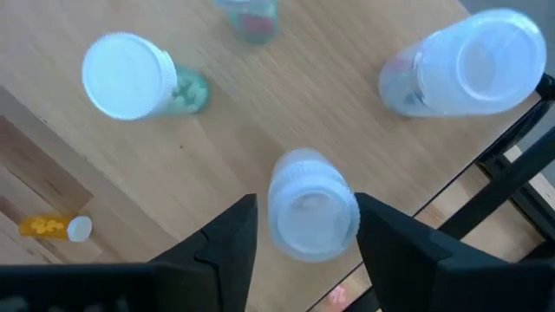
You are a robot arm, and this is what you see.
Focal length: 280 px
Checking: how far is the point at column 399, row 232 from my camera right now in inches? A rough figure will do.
Around 3 in

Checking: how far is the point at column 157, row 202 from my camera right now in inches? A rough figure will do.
Around 6 in

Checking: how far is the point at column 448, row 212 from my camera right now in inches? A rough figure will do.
Around 12 in

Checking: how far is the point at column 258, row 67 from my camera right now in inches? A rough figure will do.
Around 6 in

